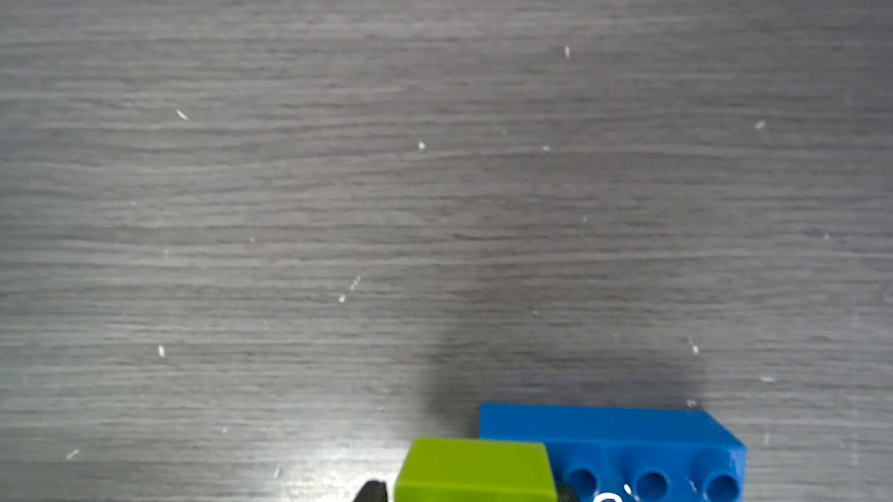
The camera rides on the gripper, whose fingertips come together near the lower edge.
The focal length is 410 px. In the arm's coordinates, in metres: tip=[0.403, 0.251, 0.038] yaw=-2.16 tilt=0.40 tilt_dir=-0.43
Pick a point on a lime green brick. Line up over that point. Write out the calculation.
Lime green brick: pixel (475, 488)
Spot straight below the gripper: (481, 501)
Gap right in the image ≈ 0.000 m
Gap up in the image ≈ 0.013 m
Image right, in the arm's axes = (cos(yaw), sin(yaw)) = (cos(-2.16), sin(-2.16)) = (-0.556, -0.831)
Image up, in the arm's axes = (-sin(yaw), cos(yaw)) = (0.831, -0.556)
Move = gap right * image right + gap up * image up = 0.000 * (-0.556, -0.831) + 0.013 * (0.831, -0.556) = (0.011, -0.007) m
Goal = tip + move = (0.403, 0.251) + (0.011, -0.007) = (0.414, 0.244) m
Length of the move = sqrt(0.011^2 + (-0.007)^2) = 0.013 m
Lined up before moving (within 0.02 m)? 0.013 < 0.02, so yes
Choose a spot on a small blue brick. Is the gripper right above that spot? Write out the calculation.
Small blue brick: pixel (653, 466)
Spot straight below the gripper: (481, 501)
Gap right in the image ≈ 0.039 m
Gap up in the image ≈ 0.008 m
Image right, in the arm's axes = (cos(yaw), sin(yaw)) = (cos(-2.16), sin(-2.16)) = (-0.556, -0.831)
Image up, in the arm's axes = (-sin(yaw), cos(yaw)) = (0.831, -0.556)
Move = gap right * image right + gap up * image up = 0.039 * (-0.556, -0.831) + 0.008 * (0.831, -0.556) = (-0.015, -0.037) m
Goal = tip + move = (0.403, 0.251) + (-0.015, -0.037) = (0.388, 0.214) m
Length of the move = sqrt((-0.015)^2 + (-0.037)^2) = 0.040 m
Lined up (within 0.02 m)? 0.040 >= 0.02, so no
